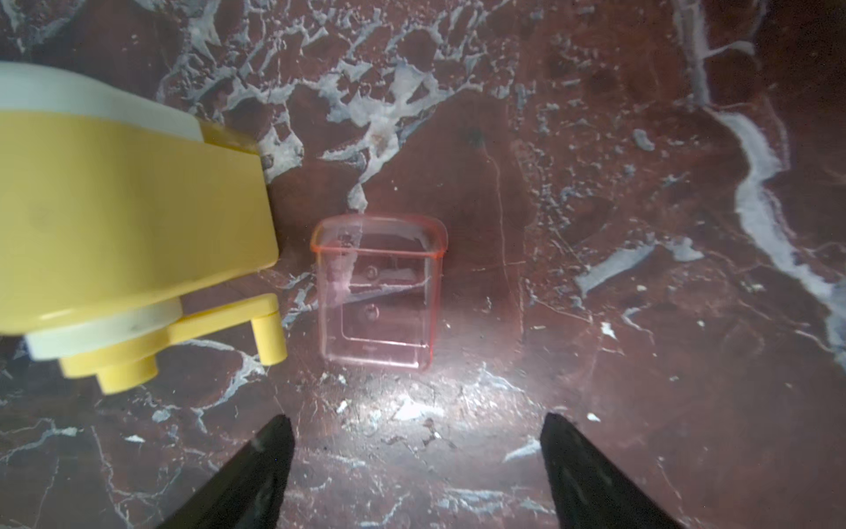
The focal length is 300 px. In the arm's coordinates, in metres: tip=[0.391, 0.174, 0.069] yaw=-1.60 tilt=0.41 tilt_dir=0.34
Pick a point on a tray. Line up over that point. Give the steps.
Tray: pixel (380, 294)
Spot straight below the gripper: (434, 360)
Gap right in the image ≈ -0.027 m
Gap up in the image ≈ 0.030 m
Image right, in the arm's axes = (cos(yaw), sin(yaw)) = (cos(-1.60), sin(-1.60)) = (-0.029, -1.000)
Image up, in the arm's axes = (-sin(yaw), cos(yaw)) = (1.000, -0.029)
Move = gap right × image right + gap up × image up = -0.027 × (-0.029, -1.000) + 0.030 × (1.000, -0.029) = (0.031, 0.026) m
Target = tip + move = (0.391, 0.174) + (0.031, 0.026) = (0.422, 0.200) m
Distance to move = √(0.031² + 0.026²) = 0.040 m
Lined up to begin with (within 0.02 m)? 0.040 ≥ 0.02, so no
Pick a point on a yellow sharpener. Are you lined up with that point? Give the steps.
Yellow sharpener: pixel (128, 206)
Spot straight below the gripper: (434, 360)
Gap right in the image ≈ -0.081 m
Gap up in the image ≈ 0.065 m
Image right, in the arm's axes = (cos(yaw), sin(yaw)) = (cos(-1.60), sin(-1.60)) = (-0.029, -1.000)
Image up, in the arm's axes = (-sin(yaw), cos(yaw)) = (1.000, -0.029)
Move = gap right × image right + gap up × image up = -0.081 × (-0.029, -1.000) + 0.065 × (1.000, -0.029) = (0.067, 0.079) m
Target = tip + move = (0.391, 0.174) + (0.067, 0.079) = (0.458, 0.253) m
Distance to move = √(0.067² + 0.079²) = 0.104 m
Lined up (within 0.02 m)? 0.104 ≥ 0.02, so no
